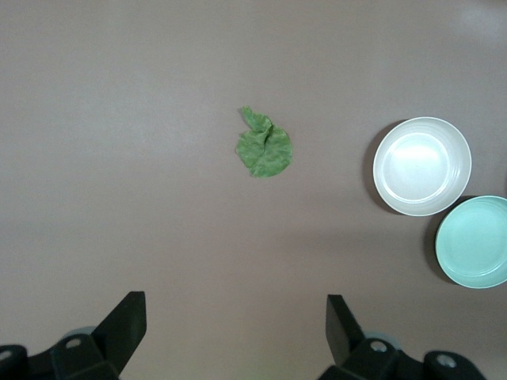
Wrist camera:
How wide does the wrinkled green lettuce measure?
Options: 22.4 cm | 10.5 cm
10.5 cm
Estimate depth: the mint-green plate.
Options: 43.4 cm | 64.8 cm
64.8 cm
Along the viewing direction, how far away is the wrinkled green lettuce?
Options: 32.9 cm | 61.7 cm
61.7 cm
